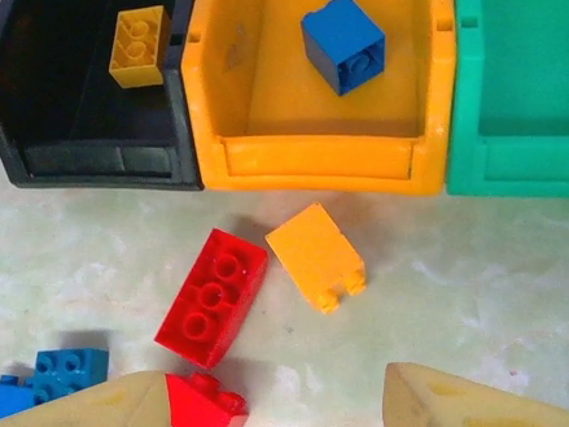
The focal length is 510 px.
Which is farther from the fingertips of the gripper in this image, the green bin at (547, 173) or the loose yellow brick at (316, 256)?
Answer: green bin
relative to the loose yellow brick at (316, 256), is the small red brick at (204, 410) left or right in the picture?
Answer: left
Is the long red brick at (214, 295) located left or right of the gripper in the camera view?
Answer: left
Moving the orange bin at (313, 161) toward the green bin at (547, 173): is that a move to the left or to the right in this view?
Answer: right
